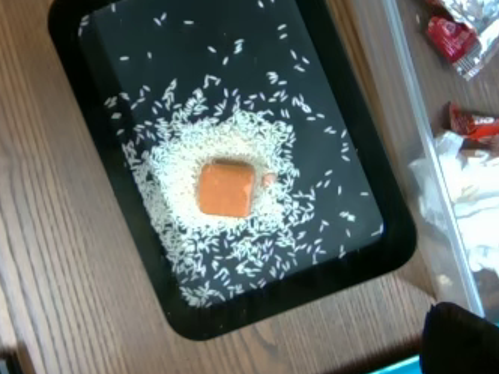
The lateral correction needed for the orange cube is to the right.
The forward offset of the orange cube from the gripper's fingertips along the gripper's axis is 0.24 m.
